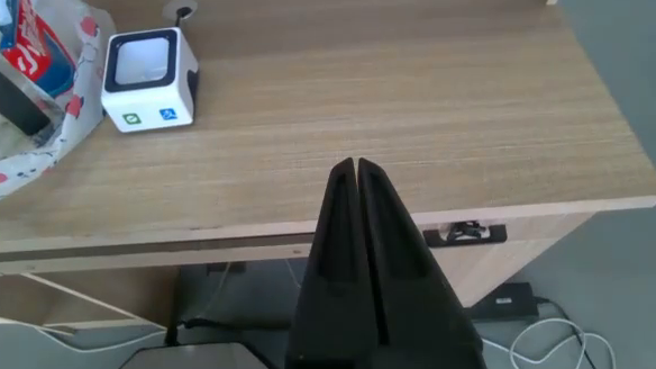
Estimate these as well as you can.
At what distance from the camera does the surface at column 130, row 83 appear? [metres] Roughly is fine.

About 0.42 meters.

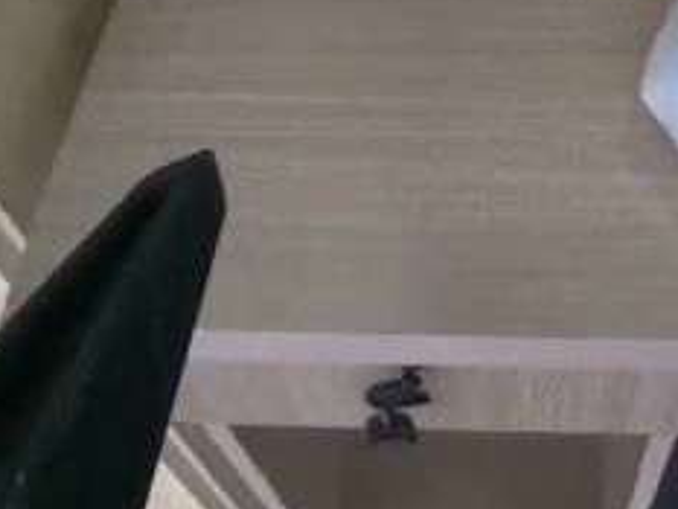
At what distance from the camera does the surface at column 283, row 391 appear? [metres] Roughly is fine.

About 0.50 meters.

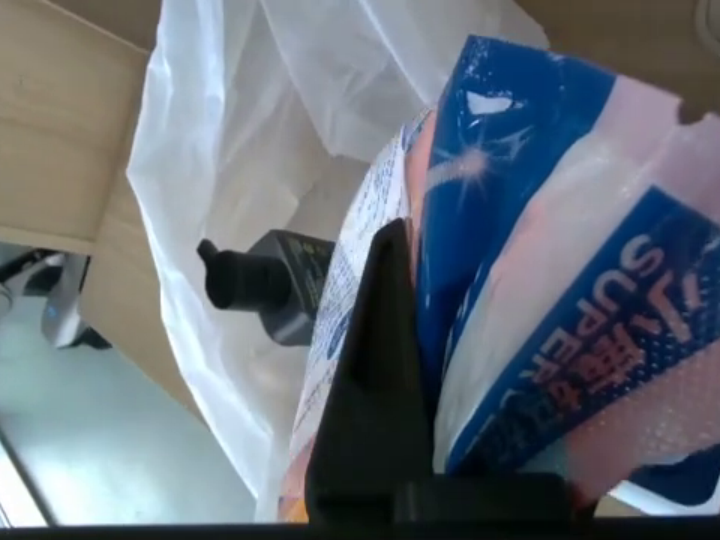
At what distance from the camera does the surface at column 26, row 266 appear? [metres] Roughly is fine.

About 1.71 meters.

